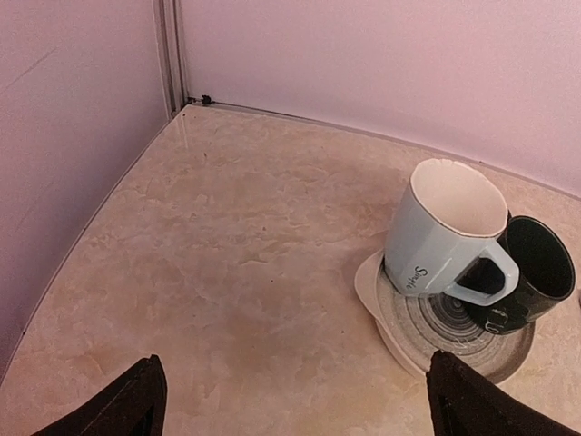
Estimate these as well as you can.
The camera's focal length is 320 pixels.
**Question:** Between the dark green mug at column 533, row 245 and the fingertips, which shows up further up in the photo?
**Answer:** the dark green mug at column 533, row 245

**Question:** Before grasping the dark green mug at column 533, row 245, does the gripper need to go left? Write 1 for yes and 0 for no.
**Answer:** 0

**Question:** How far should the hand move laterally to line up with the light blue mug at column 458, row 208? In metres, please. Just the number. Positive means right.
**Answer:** 0.14

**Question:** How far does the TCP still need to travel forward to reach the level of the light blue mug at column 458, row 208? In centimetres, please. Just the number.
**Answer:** 16

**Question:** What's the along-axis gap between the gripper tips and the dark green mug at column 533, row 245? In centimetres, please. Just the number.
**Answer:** 15

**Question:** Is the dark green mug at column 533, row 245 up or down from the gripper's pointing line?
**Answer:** down

